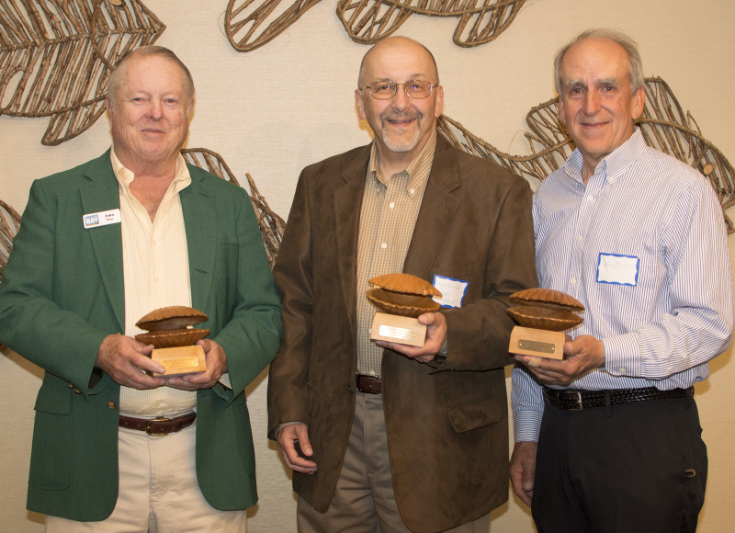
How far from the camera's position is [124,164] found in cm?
240

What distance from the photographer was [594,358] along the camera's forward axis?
6.82 feet

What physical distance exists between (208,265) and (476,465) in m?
1.19

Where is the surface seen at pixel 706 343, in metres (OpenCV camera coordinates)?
(1.13, 0.26, 2.14)

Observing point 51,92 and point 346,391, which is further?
point 51,92

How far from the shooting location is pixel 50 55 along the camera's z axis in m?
3.22

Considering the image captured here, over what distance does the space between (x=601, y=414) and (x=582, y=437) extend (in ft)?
0.33

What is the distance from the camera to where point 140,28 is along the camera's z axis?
3242 mm

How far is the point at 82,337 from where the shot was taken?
2.07m

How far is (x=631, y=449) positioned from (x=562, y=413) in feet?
0.85

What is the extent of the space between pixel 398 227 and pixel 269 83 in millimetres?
1426

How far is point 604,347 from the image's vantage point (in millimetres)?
2092

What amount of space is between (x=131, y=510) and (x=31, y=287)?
2.75 feet

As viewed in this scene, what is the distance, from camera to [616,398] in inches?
86.2

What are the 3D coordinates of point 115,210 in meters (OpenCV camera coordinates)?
(-0.90, -0.20, 2.28)

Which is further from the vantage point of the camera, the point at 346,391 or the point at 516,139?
the point at 516,139

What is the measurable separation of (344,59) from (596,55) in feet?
4.63

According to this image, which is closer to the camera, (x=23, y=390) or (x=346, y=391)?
(x=346, y=391)

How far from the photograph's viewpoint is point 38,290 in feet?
7.23

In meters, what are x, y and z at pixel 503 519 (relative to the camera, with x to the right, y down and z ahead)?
(0.75, 1.38, 3.50)

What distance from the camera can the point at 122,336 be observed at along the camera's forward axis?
2049 mm
